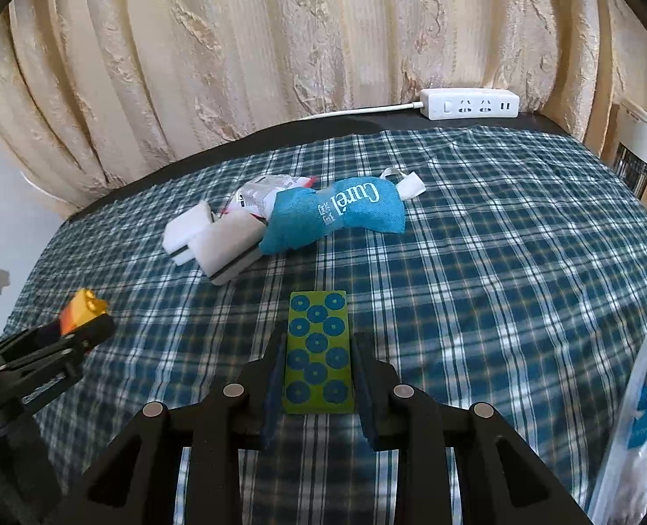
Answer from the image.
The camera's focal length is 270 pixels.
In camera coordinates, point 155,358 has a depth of 16.8 centimetres.
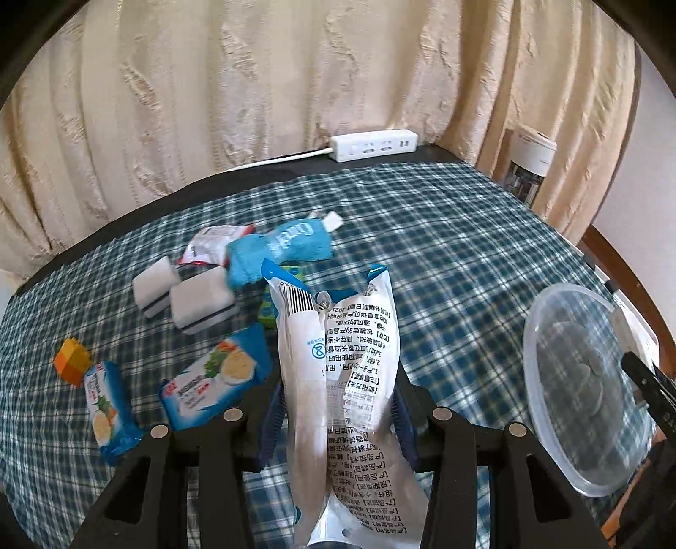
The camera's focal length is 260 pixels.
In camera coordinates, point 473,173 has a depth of 42.2 centimetres.
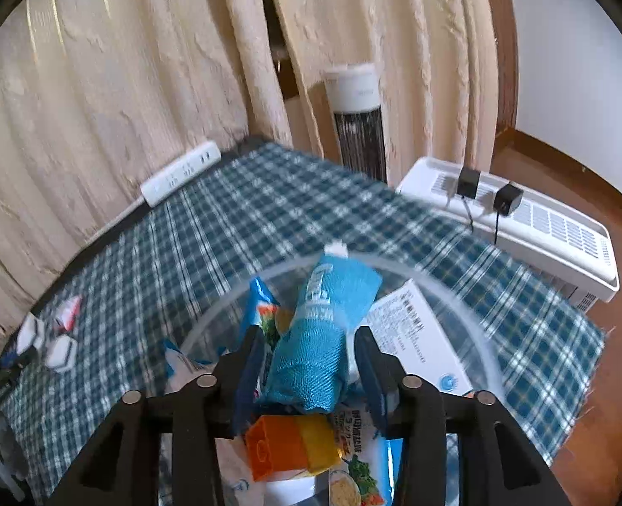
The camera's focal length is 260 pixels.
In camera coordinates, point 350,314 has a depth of 14.4 centimetres.
